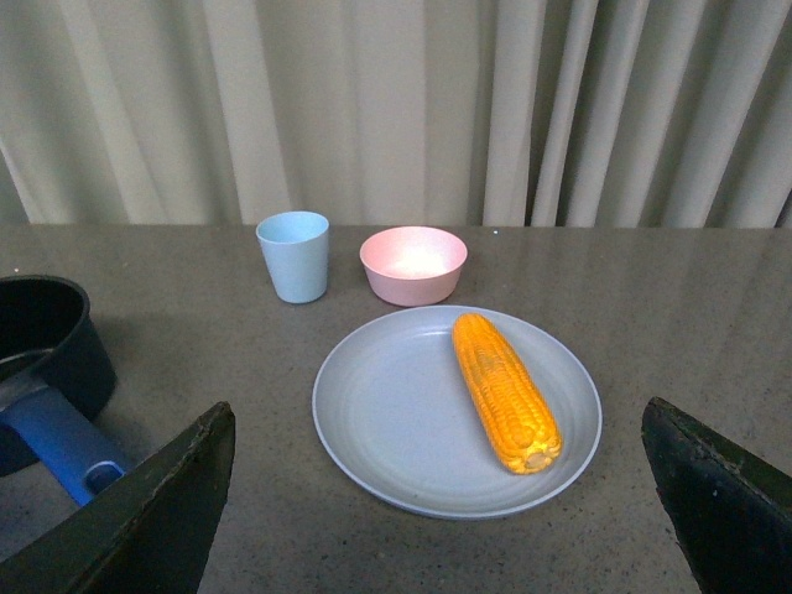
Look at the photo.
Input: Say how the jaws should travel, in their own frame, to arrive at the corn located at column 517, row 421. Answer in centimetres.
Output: 7.5cm to the right, then 17.1cm down, then 17.7cm forward
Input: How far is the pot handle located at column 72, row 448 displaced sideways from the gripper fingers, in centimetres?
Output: 19.2cm to the left
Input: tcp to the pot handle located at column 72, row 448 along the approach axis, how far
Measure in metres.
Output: 0.121m
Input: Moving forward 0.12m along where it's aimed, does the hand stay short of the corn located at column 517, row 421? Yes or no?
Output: yes
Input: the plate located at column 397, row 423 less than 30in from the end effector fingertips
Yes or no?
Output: yes
